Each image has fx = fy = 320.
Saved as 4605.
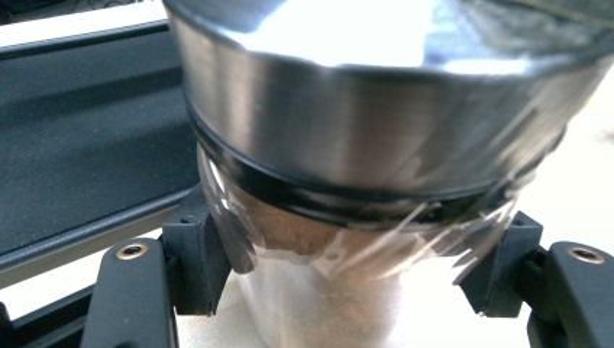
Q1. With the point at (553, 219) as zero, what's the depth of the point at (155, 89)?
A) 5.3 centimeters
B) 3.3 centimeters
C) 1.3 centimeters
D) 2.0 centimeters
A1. A) 5.3 centimeters

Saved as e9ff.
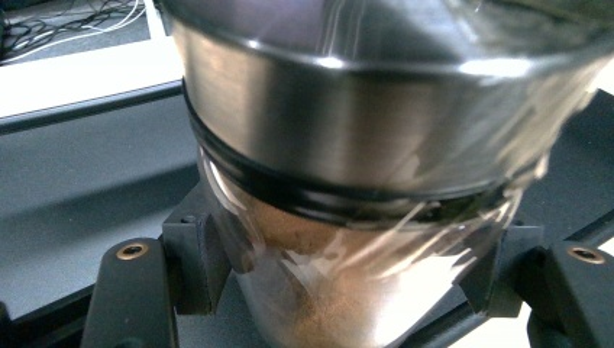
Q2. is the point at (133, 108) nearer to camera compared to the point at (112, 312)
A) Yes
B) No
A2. B) No

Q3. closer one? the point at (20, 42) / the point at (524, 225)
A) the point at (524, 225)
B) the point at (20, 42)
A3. A) the point at (524, 225)

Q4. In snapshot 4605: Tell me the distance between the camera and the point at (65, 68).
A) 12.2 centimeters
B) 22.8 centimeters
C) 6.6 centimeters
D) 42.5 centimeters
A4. B) 22.8 centimeters

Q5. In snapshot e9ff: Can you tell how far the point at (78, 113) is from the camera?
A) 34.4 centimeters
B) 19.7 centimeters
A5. B) 19.7 centimeters

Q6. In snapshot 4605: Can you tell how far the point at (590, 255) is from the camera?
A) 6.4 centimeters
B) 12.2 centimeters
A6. A) 6.4 centimeters

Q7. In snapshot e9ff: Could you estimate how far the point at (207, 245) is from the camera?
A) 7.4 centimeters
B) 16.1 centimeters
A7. A) 7.4 centimeters

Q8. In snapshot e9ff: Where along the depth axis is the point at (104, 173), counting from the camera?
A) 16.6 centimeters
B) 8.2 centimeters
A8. A) 16.6 centimeters

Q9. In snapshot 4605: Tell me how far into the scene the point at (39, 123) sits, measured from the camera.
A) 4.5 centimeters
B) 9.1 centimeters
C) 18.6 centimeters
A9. C) 18.6 centimeters

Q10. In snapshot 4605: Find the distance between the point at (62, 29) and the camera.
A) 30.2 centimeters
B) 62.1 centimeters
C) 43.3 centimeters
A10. A) 30.2 centimeters

